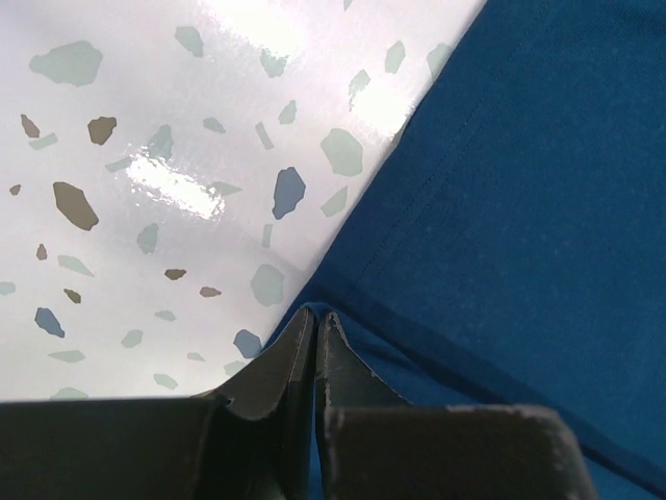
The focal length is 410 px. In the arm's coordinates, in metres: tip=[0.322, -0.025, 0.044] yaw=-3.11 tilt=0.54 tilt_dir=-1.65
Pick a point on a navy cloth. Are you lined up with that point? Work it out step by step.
Navy cloth: pixel (493, 273)
Going straight down, the gripper lands at: (315, 286)
Gap right in the image ≈ 0.081 m
Gap up in the image ≈ 0.004 m
Image right, in the arm's axes = (cos(yaw), sin(yaw)) = (cos(-3.11), sin(-3.11)) = (-1.000, -0.032)
Image up, in the arm's axes = (-sin(yaw), cos(yaw)) = (0.032, -1.000)
Move = gap right × image right + gap up × image up = 0.081 × (-1.000, -0.032) + 0.004 × (0.032, -1.000) = (-0.081, -0.007) m
Target = tip + move = (0.322, -0.025) + (-0.081, -0.007) = (0.241, -0.032) m
Distance to move = √((-0.081)² + (-0.007)²) = 0.081 m
Lined up (within 0.02 m)? 0.081 ≥ 0.02, so no
